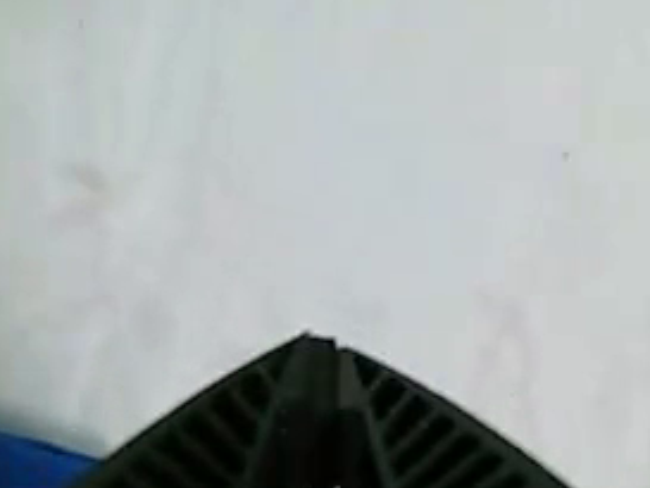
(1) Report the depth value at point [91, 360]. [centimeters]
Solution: 21.5 cm
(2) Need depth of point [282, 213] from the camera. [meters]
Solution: 0.205 m
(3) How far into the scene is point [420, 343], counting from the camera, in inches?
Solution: 8.3 in
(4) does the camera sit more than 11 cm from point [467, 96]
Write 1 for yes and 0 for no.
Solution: 1
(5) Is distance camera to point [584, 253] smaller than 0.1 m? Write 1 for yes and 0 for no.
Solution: 0
